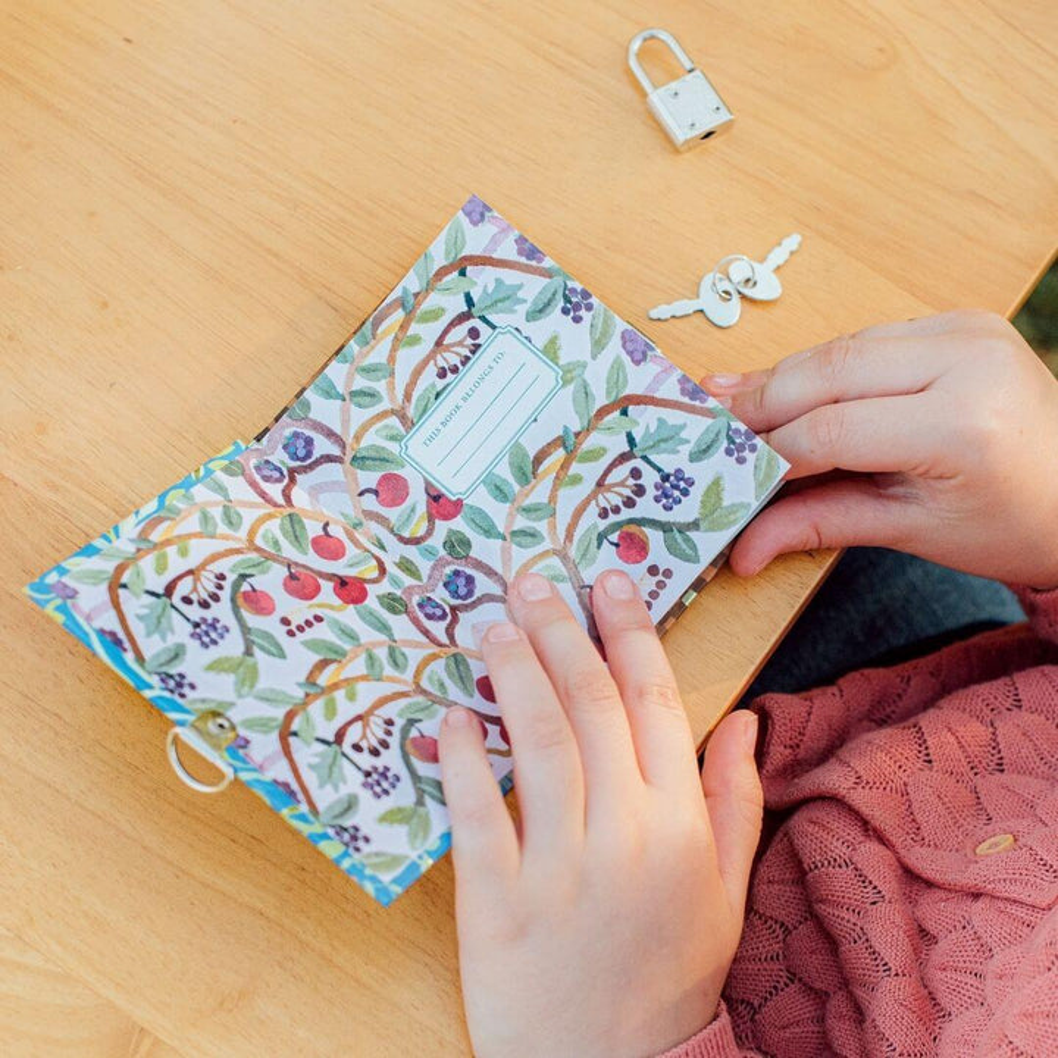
* **breadth of the white metal padlock at (681,96) (cm):** 2.1
* **the small key at (707,301) depth estimate (cm):** 51.9
* **real length of the small key at (707,301) (cm):** 3.0
